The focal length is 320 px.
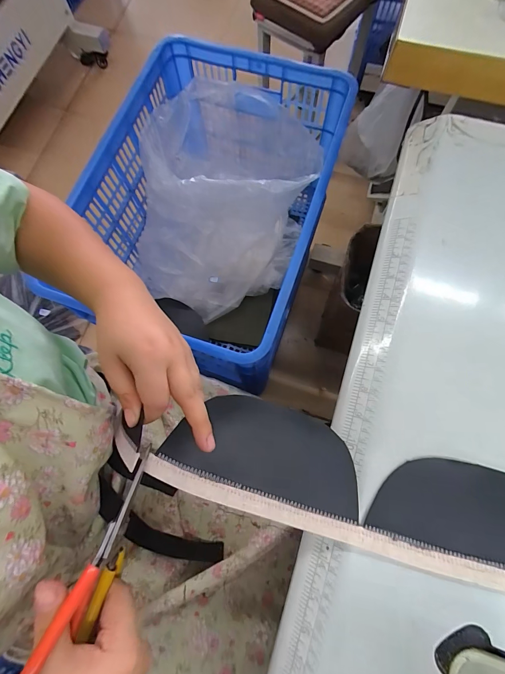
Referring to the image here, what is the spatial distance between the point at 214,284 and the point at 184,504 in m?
0.494

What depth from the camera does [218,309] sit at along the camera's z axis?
0.765 meters

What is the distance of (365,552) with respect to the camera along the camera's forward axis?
0.872ft

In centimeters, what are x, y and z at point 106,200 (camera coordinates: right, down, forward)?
(-28.1, -26.1, 61.0)

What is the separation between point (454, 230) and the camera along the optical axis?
412mm

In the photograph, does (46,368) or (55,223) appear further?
(55,223)

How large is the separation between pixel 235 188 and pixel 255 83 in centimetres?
28.1

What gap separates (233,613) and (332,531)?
0.854 feet

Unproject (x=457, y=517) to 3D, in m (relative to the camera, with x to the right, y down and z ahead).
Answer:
(0.174, 0.153, 0.270)

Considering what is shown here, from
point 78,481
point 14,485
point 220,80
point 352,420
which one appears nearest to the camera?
point 14,485

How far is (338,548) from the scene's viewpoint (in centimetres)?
27.2

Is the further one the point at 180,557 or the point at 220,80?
the point at 220,80

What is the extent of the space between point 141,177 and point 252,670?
843 millimetres

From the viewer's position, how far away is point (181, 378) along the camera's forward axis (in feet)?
0.832

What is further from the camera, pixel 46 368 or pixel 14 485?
pixel 46 368

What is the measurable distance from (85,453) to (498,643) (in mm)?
358

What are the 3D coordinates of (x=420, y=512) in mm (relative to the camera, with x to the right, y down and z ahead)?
(143, 149, 271)

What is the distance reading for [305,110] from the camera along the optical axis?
68.5cm

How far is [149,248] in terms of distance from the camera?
72.4cm

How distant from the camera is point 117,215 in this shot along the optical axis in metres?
0.650

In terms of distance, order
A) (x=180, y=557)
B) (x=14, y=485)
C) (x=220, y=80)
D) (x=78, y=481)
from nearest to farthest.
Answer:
(x=14, y=485), (x=78, y=481), (x=180, y=557), (x=220, y=80)

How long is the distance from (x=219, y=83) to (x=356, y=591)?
0.834 meters

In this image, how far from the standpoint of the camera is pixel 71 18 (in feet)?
3.927
